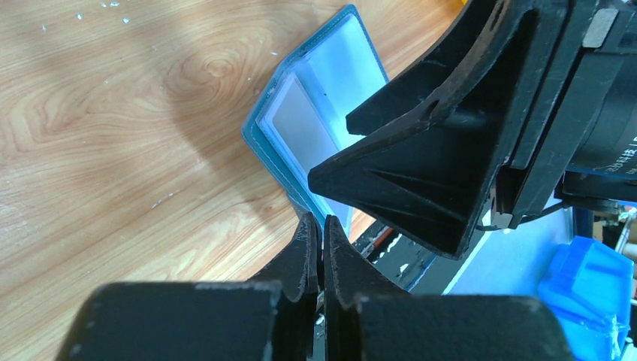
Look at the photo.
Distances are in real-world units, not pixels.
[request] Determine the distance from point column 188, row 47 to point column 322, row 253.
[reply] 5.5 inches.
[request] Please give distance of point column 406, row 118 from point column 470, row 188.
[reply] 1.5 inches.
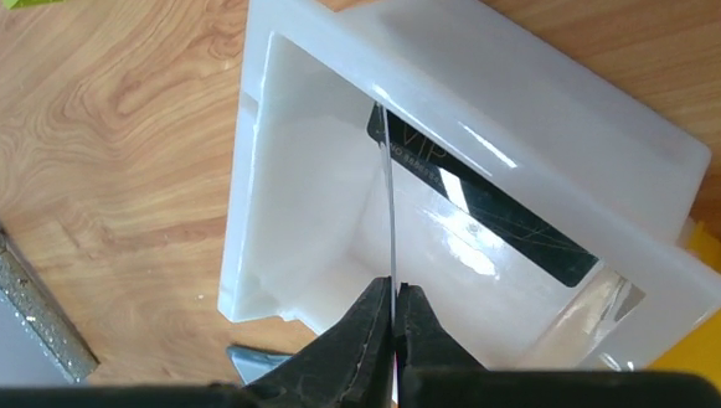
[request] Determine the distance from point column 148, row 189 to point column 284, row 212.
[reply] 9.3 inches.
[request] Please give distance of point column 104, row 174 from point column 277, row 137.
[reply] 12.5 inches.
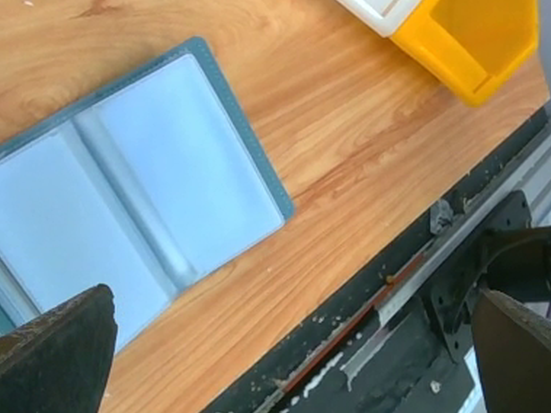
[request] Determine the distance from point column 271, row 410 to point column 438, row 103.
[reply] 11.5 inches.
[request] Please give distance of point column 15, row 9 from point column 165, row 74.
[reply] 2.7 inches.
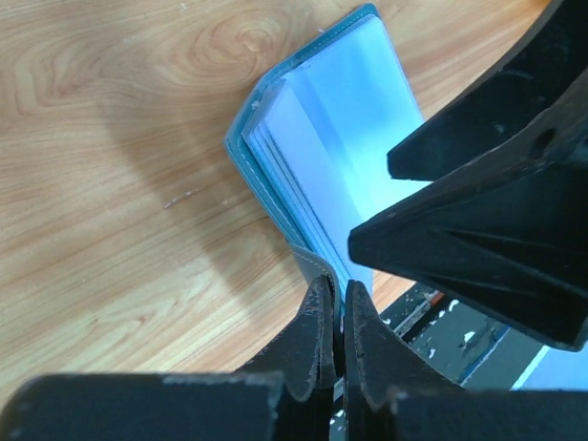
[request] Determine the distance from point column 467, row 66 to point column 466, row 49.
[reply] 0.4 inches.
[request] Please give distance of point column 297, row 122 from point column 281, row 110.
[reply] 0.7 inches.
